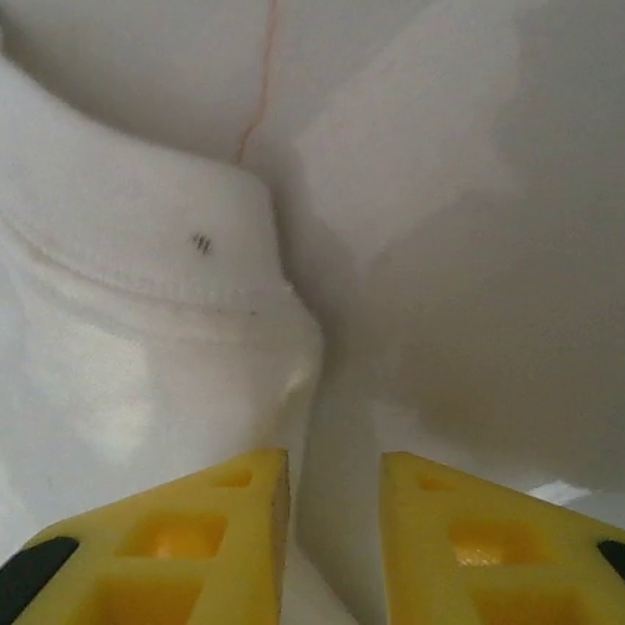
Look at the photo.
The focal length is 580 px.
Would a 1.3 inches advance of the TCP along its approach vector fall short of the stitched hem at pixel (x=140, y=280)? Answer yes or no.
No.

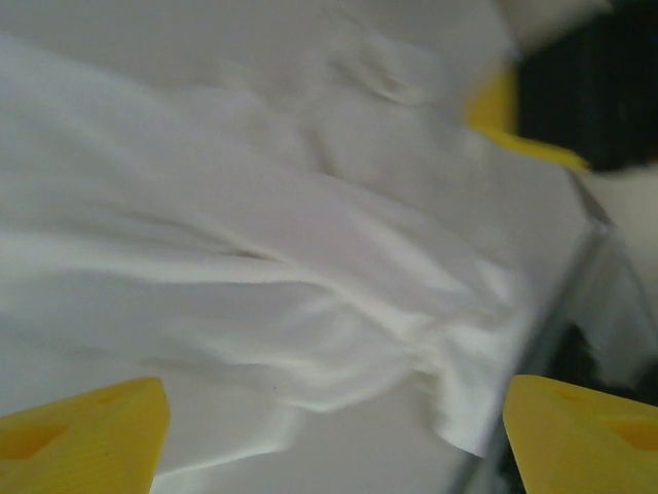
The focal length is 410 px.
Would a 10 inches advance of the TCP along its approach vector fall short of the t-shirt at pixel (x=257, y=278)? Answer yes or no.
No.

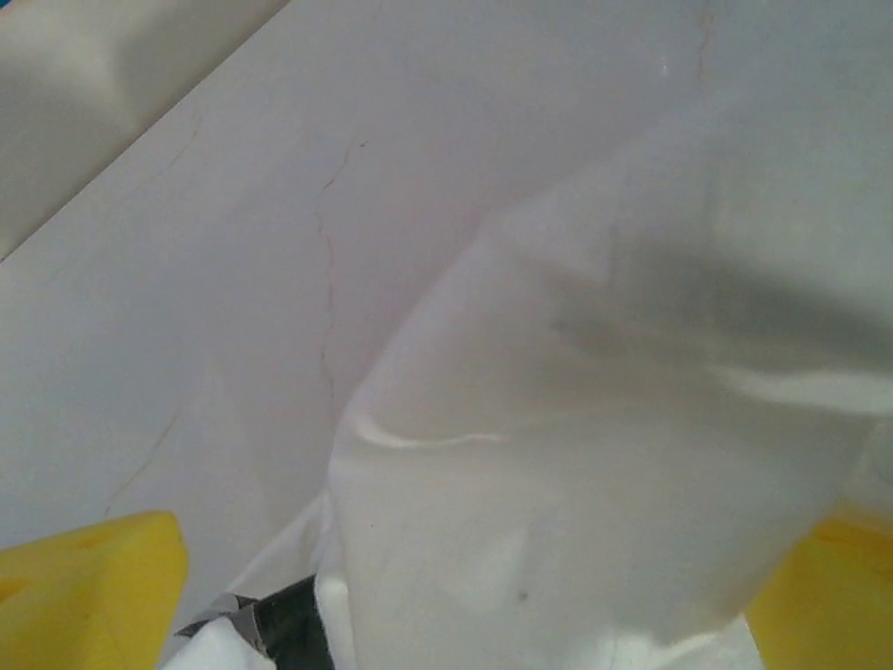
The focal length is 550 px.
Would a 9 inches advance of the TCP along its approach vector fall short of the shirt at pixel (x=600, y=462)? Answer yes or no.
No.

